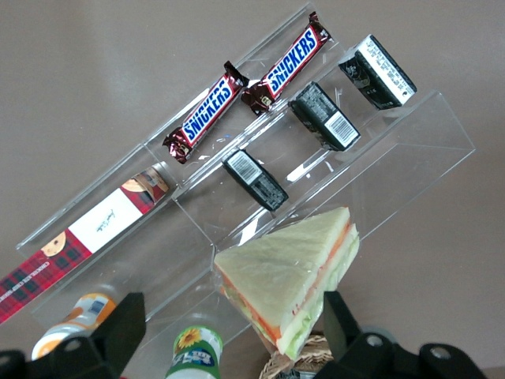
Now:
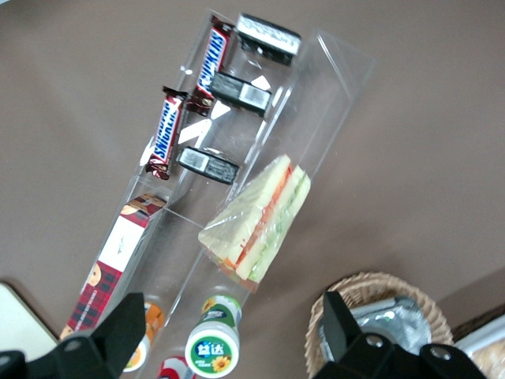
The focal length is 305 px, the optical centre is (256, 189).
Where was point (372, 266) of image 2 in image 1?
hidden
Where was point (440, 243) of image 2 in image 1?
[415, 331]
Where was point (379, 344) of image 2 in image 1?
on the gripper
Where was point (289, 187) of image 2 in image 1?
[343, 247]
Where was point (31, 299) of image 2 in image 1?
out of view
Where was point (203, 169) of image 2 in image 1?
[249, 182]
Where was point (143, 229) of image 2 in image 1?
[140, 214]
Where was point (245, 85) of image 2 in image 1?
[337, 113]
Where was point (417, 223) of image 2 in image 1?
[404, 305]
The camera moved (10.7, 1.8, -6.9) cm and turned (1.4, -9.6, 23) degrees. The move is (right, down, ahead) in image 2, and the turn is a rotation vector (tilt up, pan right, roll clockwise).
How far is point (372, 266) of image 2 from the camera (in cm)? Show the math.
In image 1: hidden, so can't triangulate
Depth by eye ≈ 52.4 cm
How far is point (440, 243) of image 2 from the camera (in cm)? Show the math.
In image 1: (415, 331)
Lens distortion: small
Without the rotation = (415, 331) rotated by (-1.4, 9.6, -23) degrees = (541, 264)
Parallax in x = 541 - 440 = 101 px
Pixels from centre = 541 - 256 = 285 px
Depth = (focal length · move right - pixels from centre · move ahead) / parallax = (305 · 10.7 - 285 · (-6.9)) / 101 = (3263.5 - (-1966.5)) / 101 = 5230 / 101 = 51.8 cm
